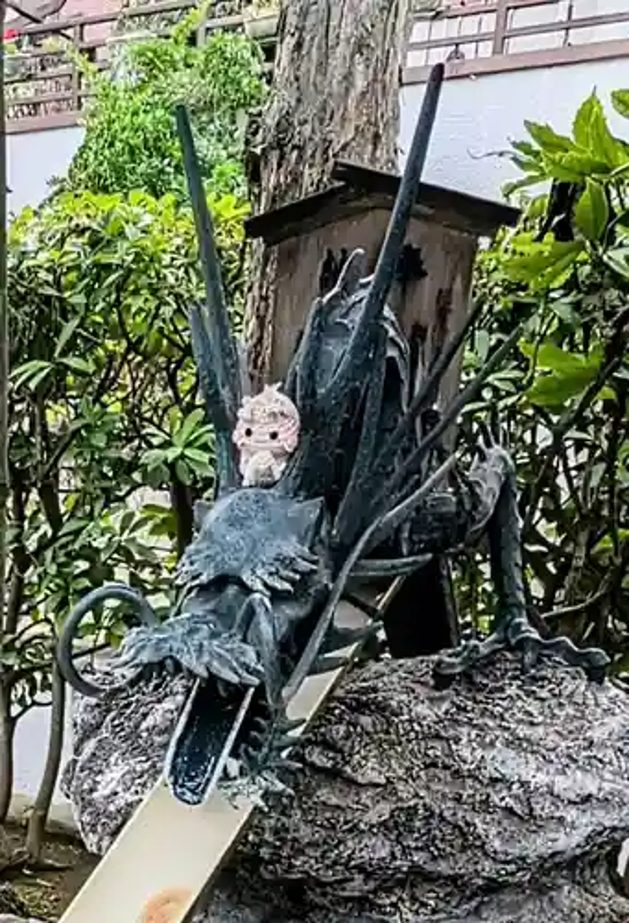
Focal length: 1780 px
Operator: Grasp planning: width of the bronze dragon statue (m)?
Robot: Roughly 0.36 m.
